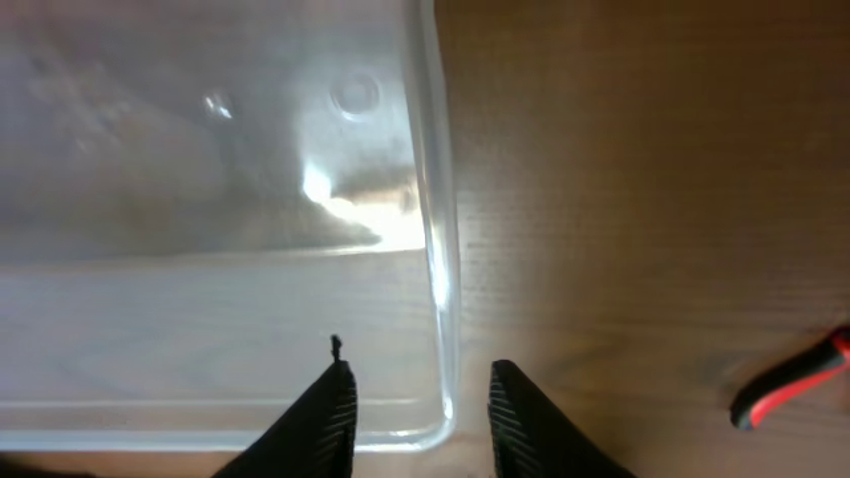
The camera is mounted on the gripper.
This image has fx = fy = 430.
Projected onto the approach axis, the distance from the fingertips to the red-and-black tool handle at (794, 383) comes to 11.6 centimeters.
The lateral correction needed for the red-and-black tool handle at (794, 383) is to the right.
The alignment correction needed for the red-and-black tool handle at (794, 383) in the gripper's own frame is 21.1 centimeters to the right and 10.5 centimeters down.
